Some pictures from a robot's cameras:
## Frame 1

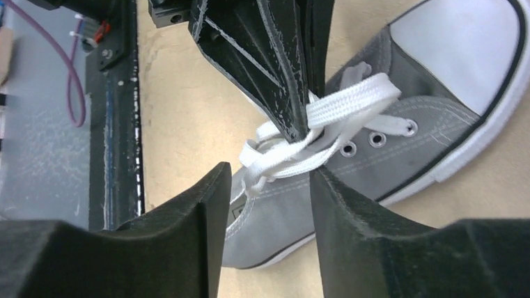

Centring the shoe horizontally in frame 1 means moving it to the left.
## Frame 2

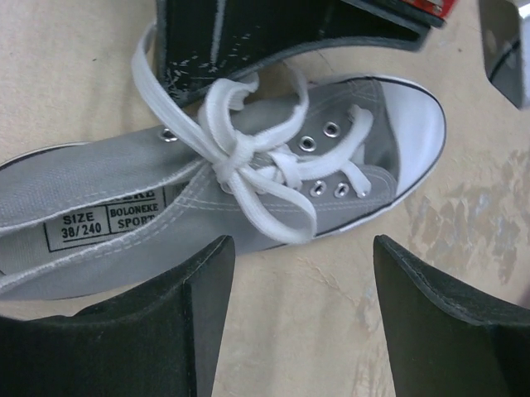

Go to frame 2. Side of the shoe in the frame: left.
